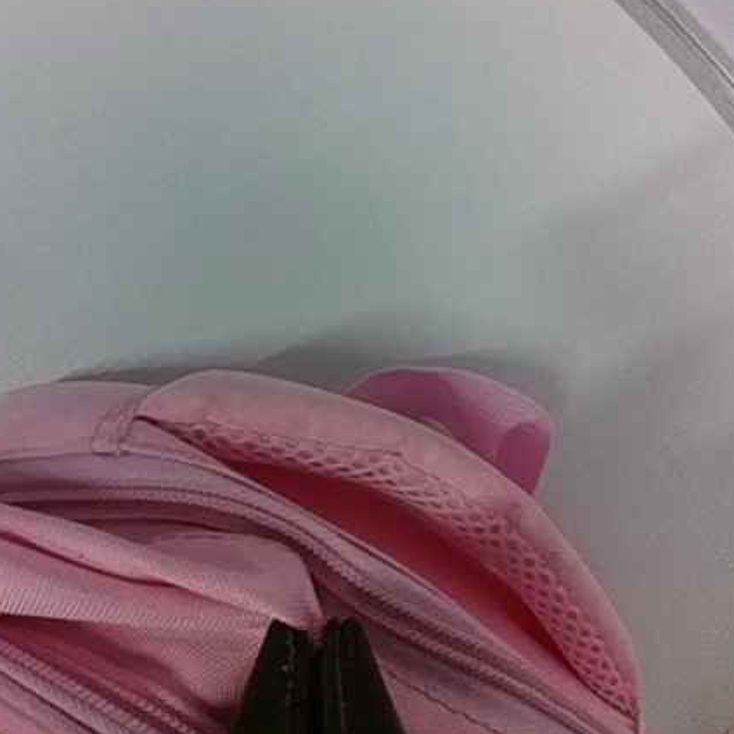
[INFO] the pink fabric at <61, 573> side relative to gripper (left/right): left
